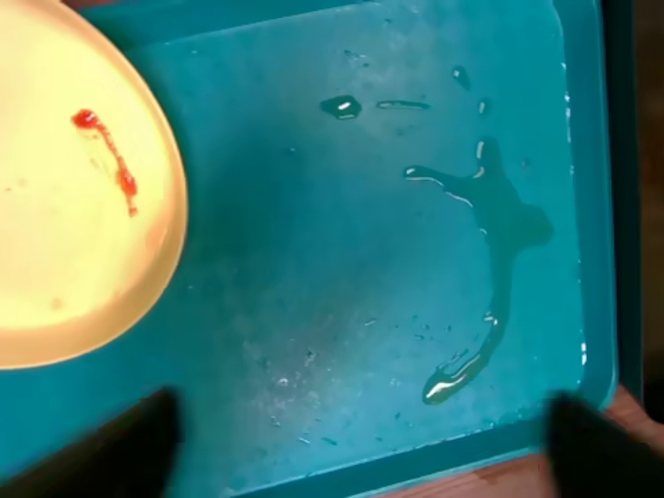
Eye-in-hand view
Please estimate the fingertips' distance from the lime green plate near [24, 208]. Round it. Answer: 22 cm.
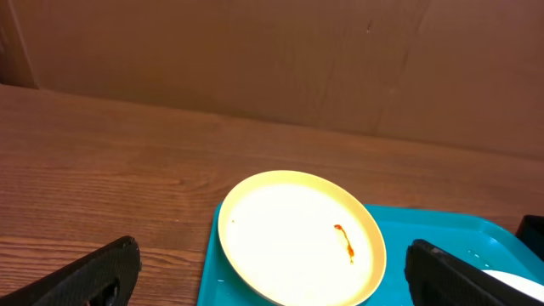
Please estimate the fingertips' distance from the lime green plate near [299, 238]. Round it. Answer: 24 cm.
